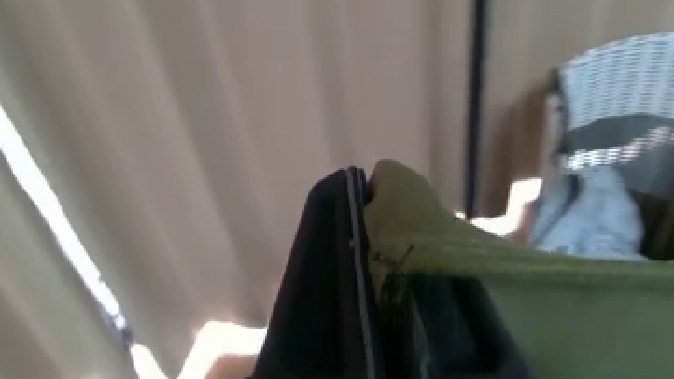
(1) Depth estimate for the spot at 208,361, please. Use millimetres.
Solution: 1152 mm.
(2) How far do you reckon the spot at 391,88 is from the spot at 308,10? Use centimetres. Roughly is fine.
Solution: 23 cm.
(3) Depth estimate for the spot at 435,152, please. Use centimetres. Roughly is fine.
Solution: 113 cm.
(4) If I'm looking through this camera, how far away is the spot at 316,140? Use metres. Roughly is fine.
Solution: 0.97 m.
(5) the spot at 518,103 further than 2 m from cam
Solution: Nope.
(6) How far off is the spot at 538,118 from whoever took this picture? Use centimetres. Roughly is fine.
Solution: 121 cm.
